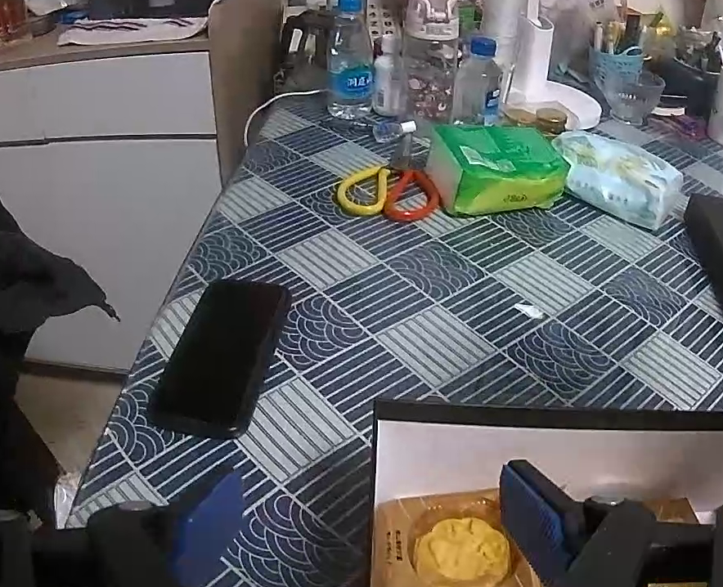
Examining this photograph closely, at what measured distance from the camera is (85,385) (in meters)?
1.36

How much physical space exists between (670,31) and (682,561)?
1073mm

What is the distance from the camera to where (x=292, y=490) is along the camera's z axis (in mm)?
392

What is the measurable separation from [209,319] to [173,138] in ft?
1.67

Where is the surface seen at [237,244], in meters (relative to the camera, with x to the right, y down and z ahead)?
(-0.124, -0.049, 0.601)

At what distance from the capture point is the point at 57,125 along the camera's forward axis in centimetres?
90.1

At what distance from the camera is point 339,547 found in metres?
0.36

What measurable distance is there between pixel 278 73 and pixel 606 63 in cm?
56.3

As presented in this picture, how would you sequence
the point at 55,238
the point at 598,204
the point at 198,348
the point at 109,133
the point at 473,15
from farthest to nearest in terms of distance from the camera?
the point at 55,238, the point at 109,133, the point at 473,15, the point at 598,204, the point at 198,348

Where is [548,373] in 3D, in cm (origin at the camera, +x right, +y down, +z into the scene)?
(15.2, 6.4, 47.7)

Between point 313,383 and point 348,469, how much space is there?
0.08 metres

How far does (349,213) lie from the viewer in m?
0.65

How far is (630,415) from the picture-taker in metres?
0.31

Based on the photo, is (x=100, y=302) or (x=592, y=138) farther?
(x=592, y=138)

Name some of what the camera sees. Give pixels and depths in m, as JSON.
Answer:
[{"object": "round yellow cake", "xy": [463, 551], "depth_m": 0.282}, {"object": "open box", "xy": [614, 418], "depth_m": 0.308}, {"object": "black phone", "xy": [222, 355], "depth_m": 0.471}]

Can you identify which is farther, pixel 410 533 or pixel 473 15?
pixel 473 15

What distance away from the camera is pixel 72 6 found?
963mm

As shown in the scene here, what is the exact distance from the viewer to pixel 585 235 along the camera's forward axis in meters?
0.63
